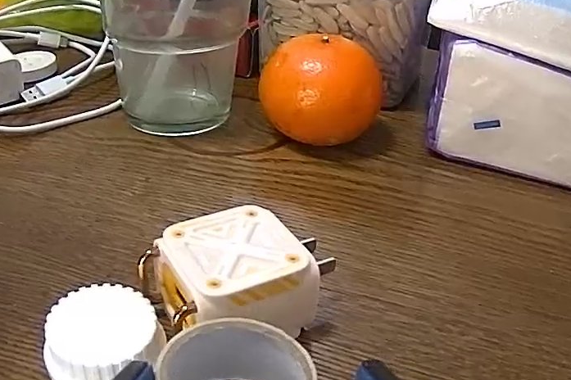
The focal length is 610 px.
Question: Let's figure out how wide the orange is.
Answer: I'd put it at 64 mm.

